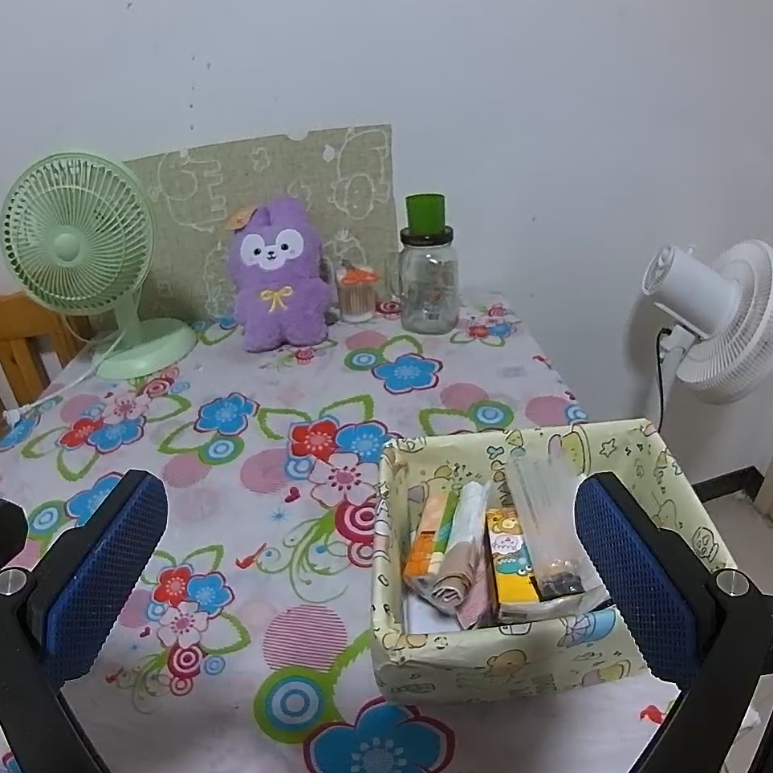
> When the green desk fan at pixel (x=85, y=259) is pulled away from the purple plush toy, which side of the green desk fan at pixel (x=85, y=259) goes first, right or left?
left
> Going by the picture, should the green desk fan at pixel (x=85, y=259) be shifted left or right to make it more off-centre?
left
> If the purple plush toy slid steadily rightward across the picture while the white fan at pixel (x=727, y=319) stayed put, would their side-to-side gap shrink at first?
yes
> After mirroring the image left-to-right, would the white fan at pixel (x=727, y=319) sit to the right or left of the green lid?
left
